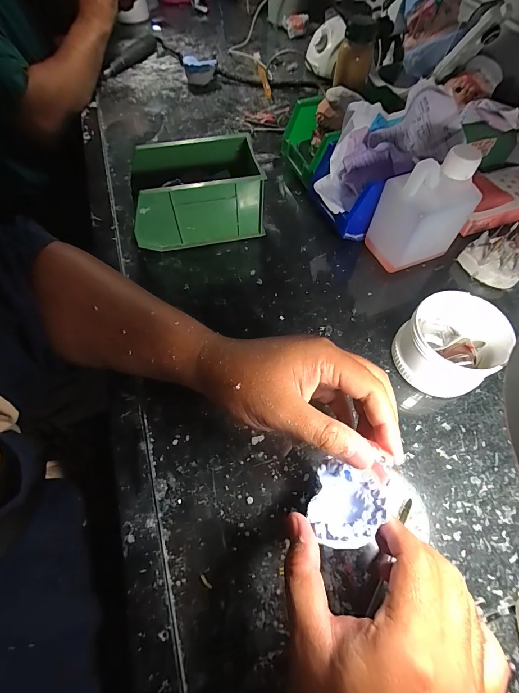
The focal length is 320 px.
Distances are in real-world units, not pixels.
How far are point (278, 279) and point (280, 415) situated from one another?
241 millimetres

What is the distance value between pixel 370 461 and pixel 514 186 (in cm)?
49.0

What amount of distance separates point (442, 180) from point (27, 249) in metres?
0.430

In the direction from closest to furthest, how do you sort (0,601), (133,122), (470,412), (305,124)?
(0,601), (470,412), (305,124), (133,122)

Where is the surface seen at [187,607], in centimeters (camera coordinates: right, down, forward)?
(-5.7, 20.5, 24.8)

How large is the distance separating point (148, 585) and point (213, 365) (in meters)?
0.188

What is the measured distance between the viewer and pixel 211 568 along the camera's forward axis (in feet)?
0.860

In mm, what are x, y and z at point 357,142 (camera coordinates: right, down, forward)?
(124, -258, 413)

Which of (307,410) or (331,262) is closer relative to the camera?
(307,410)

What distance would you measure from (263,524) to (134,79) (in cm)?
86.3

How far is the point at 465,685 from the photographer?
14.8cm

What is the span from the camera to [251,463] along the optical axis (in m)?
0.303

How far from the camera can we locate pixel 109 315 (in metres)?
0.287

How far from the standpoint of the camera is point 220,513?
0.925 ft

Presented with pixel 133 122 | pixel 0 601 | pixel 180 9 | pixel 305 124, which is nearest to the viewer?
pixel 0 601

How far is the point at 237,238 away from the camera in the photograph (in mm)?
447

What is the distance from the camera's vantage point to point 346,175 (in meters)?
0.445

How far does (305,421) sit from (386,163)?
1.284ft

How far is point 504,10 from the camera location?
383mm

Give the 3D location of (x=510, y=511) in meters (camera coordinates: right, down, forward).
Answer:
(0.225, 0.148, 0.282)

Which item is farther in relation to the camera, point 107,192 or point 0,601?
point 107,192

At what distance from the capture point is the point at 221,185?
0.380 meters

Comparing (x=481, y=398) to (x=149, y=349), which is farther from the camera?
(x=481, y=398)
